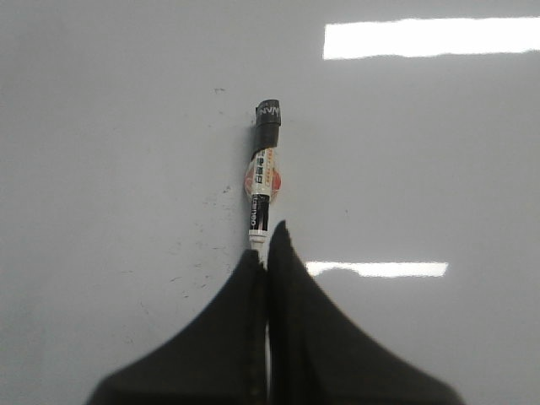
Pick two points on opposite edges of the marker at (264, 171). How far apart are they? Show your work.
True span ≈ 11.6 cm
Edges: (263, 245), (265, 100)
Span in pixels = sqrt((265 - 263)^2 + (245 - 100)^2) = 145 px
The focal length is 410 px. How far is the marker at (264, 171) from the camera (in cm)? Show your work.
Depth = focal length * true span / span in pixels = 410 * 11.6 / 145 = 32.8 cm
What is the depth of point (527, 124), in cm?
35.5
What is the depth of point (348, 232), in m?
0.34
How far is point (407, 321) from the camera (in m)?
0.32
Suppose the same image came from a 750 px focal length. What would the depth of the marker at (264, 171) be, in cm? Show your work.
Depth = focal length * true span / span in pixels = 750 * 11.6 / 145 = 60.0 cm
